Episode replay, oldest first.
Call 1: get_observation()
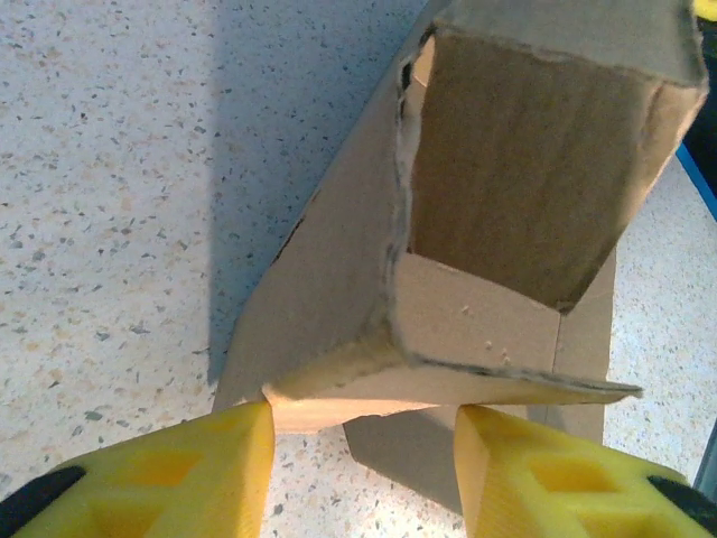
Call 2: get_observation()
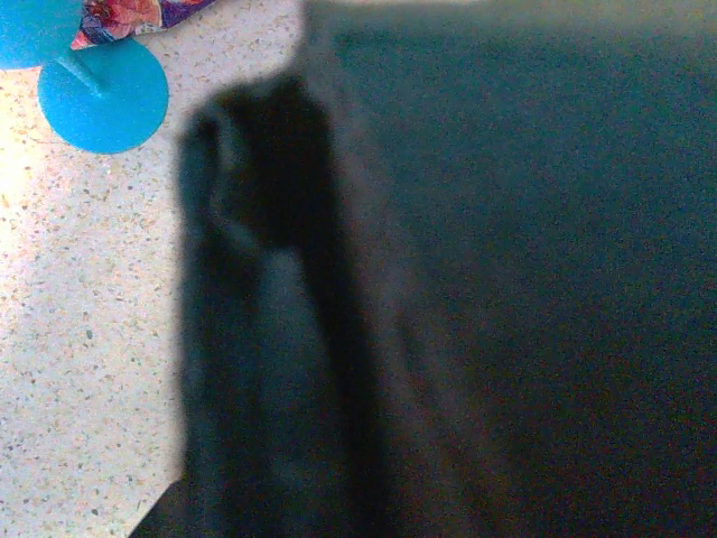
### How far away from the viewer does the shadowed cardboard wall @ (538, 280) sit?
Approximately 239 millimeters

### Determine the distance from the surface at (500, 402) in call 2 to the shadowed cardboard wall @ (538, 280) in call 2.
Approximately 69 millimeters

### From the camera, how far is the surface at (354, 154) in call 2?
Approximately 265 millimeters

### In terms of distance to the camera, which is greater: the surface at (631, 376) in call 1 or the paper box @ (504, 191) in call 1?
The surface at (631, 376) in call 1

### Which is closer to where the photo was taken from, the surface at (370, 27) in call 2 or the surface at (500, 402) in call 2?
The surface at (500, 402) in call 2

